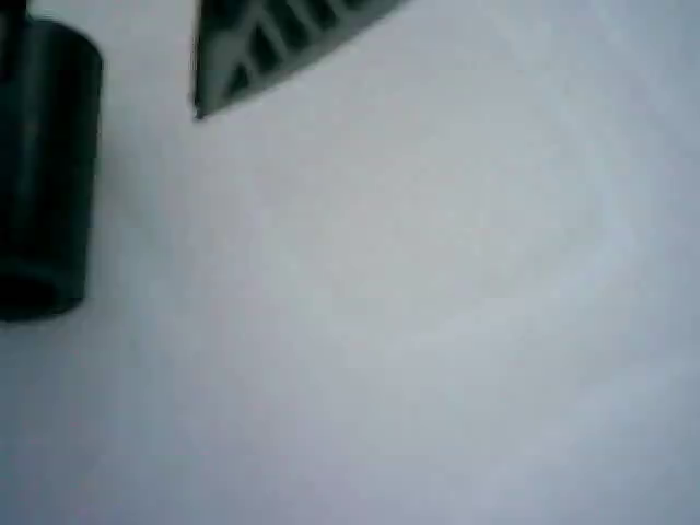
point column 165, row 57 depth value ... 155 mm
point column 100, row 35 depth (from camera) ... 153 mm
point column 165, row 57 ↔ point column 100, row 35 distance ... 20 mm
